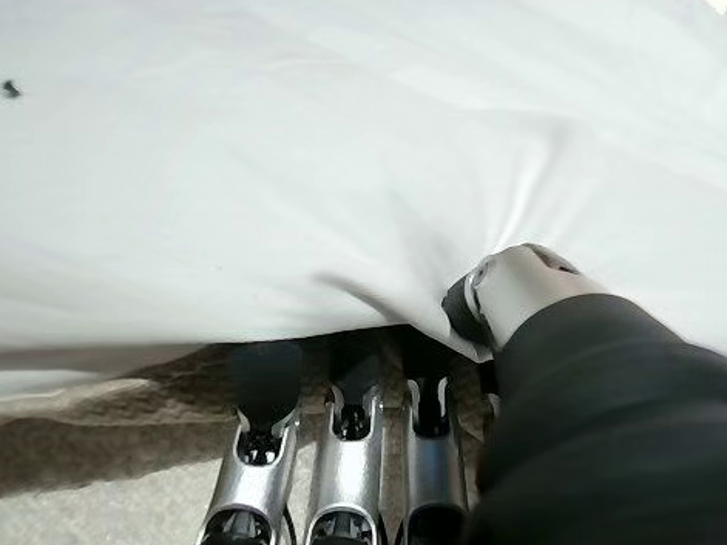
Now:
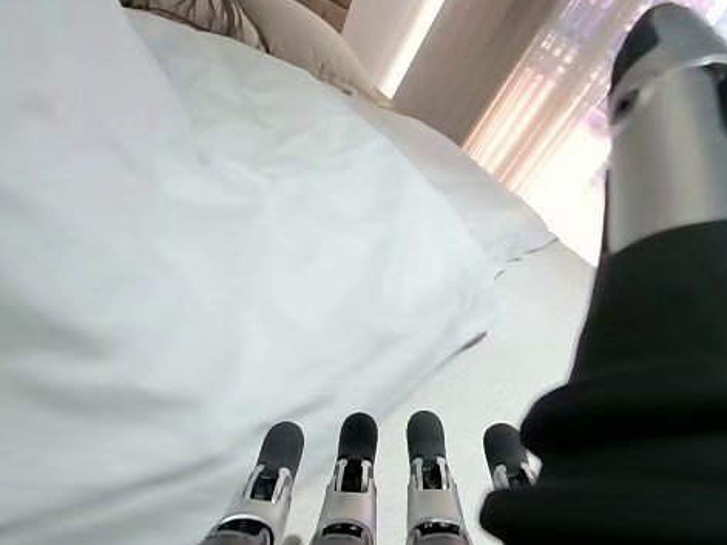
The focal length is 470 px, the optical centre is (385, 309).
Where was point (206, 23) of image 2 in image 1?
out of view
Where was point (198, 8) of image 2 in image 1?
out of view
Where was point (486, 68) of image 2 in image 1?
out of view
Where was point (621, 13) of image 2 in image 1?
out of view
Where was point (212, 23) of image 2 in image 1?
out of view
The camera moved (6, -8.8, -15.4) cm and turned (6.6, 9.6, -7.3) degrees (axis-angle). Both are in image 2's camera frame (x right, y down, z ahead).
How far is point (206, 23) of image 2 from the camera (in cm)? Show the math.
Match in image 1: out of view, so can't triangulate
Depth ~ 110.9 cm
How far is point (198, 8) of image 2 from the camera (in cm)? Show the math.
Match in image 1: out of view, so can't triangulate
Depth ~ 108.9 cm
